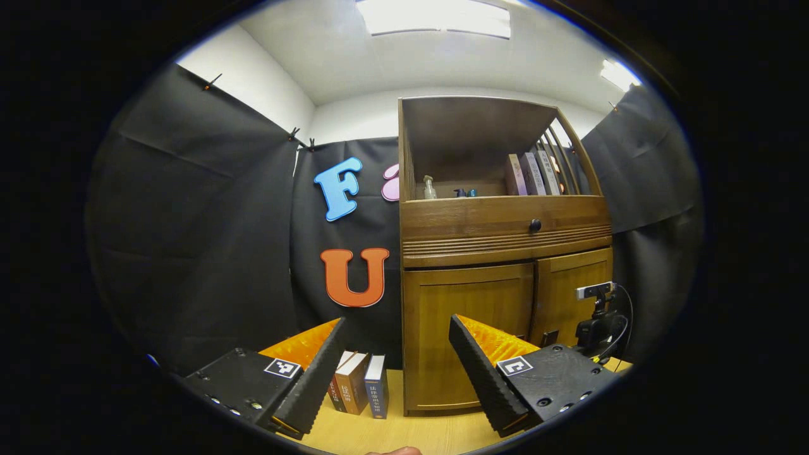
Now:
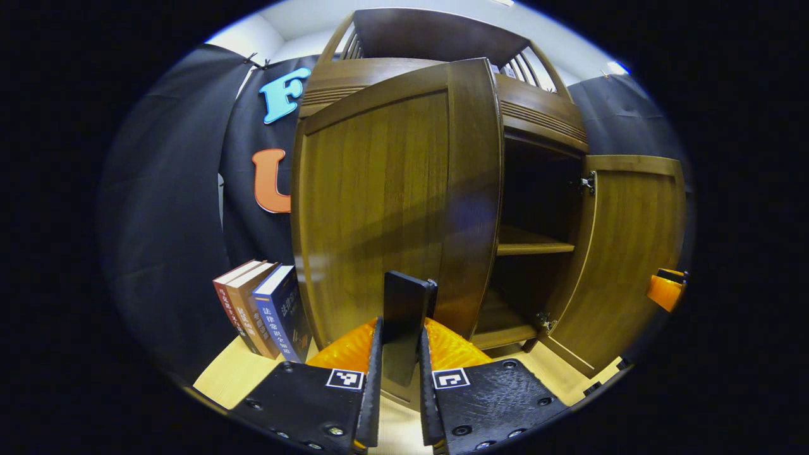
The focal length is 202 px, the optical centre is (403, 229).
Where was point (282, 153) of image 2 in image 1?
[350, 254]
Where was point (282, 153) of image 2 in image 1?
[350, 255]
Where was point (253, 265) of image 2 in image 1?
[349, 355]
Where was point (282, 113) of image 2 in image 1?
[343, 212]
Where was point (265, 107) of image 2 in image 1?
[324, 202]
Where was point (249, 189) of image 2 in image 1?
[321, 284]
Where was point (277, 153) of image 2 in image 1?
[346, 254]
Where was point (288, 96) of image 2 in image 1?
[345, 192]
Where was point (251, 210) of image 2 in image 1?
[323, 303]
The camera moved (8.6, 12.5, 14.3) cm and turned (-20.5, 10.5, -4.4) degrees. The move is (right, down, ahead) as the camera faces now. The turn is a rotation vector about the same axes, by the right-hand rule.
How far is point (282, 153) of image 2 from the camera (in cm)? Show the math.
In image 1: (350, 255)
Lens distortion: too large to triangulate
Depth: about 59.2 cm
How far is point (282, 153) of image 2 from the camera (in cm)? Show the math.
In image 1: (350, 255)
Lens distortion: too large to triangulate
Depth: about 59.4 cm
